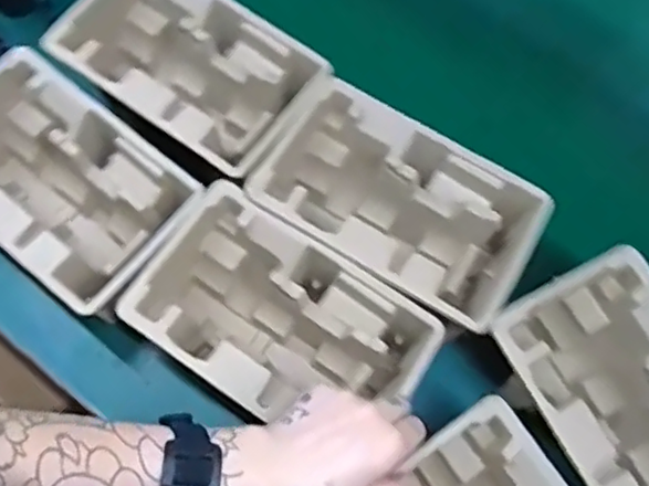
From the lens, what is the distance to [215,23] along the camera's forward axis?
0.66 meters

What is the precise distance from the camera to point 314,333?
0.62m

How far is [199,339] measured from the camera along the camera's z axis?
630mm

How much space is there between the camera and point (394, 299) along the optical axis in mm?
562

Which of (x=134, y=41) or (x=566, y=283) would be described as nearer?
(x=566, y=283)

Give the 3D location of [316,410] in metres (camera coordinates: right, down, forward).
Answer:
(-0.005, 0.112, 0.463)

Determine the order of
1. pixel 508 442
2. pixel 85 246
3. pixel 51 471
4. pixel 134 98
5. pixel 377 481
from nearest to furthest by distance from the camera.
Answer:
pixel 51 471 → pixel 377 481 → pixel 508 442 → pixel 134 98 → pixel 85 246

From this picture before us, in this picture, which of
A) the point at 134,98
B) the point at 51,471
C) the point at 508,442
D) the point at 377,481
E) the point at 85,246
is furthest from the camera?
the point at 85,246

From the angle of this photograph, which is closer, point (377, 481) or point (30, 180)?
point (377, 481)

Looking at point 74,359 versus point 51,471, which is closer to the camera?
point 51,471

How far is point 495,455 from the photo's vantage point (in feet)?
1.78

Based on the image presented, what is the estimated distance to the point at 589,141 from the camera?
969mm

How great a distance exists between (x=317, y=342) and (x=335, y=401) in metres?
0.15

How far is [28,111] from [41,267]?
7.46 inches

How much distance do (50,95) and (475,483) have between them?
0.49m

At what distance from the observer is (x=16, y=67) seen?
24.13 inches

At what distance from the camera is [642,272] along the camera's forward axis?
58.6cm

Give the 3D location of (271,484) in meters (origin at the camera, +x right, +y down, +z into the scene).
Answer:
(-0.033, 0.148, 0.424)

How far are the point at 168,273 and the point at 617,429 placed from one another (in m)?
0.43

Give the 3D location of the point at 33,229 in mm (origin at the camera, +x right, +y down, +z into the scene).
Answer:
(-241, -11, 562)

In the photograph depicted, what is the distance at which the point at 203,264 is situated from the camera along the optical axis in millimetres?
635

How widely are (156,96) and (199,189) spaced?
10.0 centimetres
